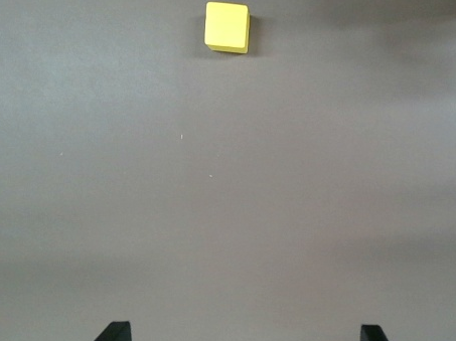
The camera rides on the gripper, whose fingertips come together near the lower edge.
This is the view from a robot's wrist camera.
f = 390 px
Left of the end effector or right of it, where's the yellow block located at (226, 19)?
Relative to the end effector, the yellow block located at (226, 19) falls on the left.
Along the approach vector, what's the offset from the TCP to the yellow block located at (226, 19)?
The forward offset of the yellow block located at (226, 19) from the gripper's fingertips along the tool axis is 336 mm.
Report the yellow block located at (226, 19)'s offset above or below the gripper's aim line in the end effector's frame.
For the arm to point straight at the yellow block located at (226, 19), its up/down shift in the gripper's frame is 233 mm up.
